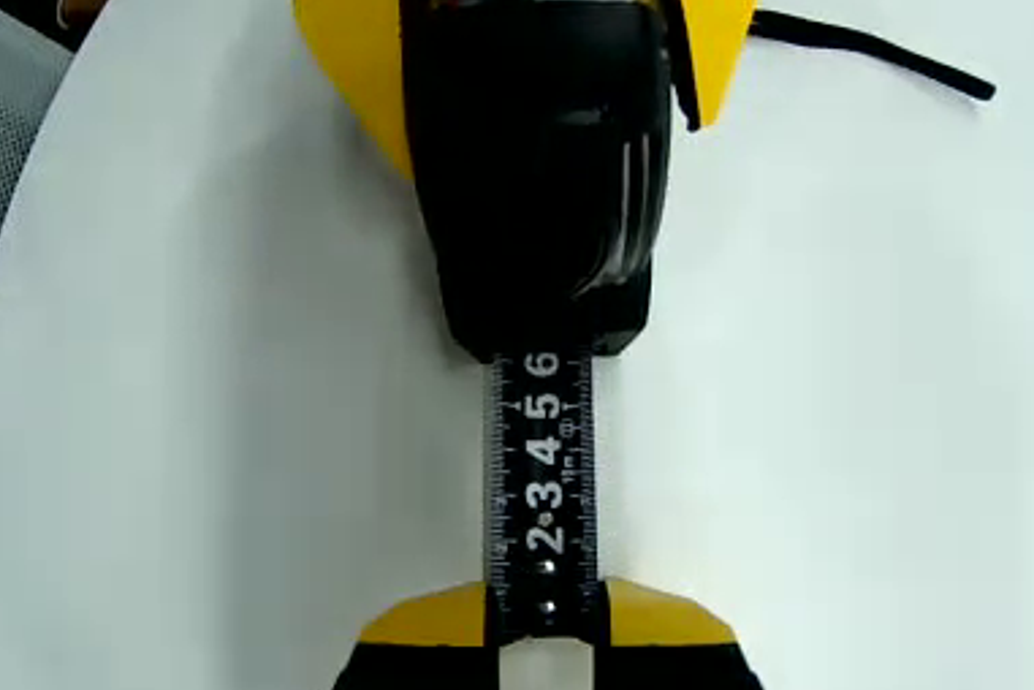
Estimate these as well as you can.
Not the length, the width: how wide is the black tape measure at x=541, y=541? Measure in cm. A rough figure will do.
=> Approximately 2 cm.
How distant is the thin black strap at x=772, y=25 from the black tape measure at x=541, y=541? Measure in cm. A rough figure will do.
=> Approximately 18 cm.
